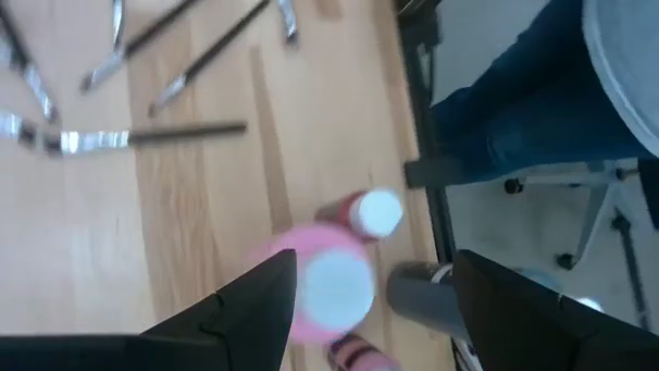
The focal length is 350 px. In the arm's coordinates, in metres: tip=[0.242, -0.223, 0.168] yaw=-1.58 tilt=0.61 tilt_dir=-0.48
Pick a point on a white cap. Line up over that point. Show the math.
White cap: pixel (335, 285)
Spot straight below the gripper: (362, 261)
Error right in the image ≈ -0.010 m
Error up in the image ≈ -0.008 m
Image right, in the arm's axes = (cos(yaw), sin(yaw)) = (cos(-1.58), sin(-1.58)) = (-0.009, -1.000)
Image up, in the arm's axes = (-sin(yaw), cos(yaw)) = (1.000, -0.009)
Move = error right × image right + error up × image up = -0.010 × (-0.009, -1.000) + (-0.008) × (1.000, -0.009) = (-0.008, 0.010) m
New position = tip + move = (0.242, -0.223) + (-0.008, 0.010) = (0.234, -0.213) m
Length of the move = √((-0.008)² + 0.010²) = 0.013 m
Already lined up (within 0.02 m)? 0.013 < 0.02, so yes
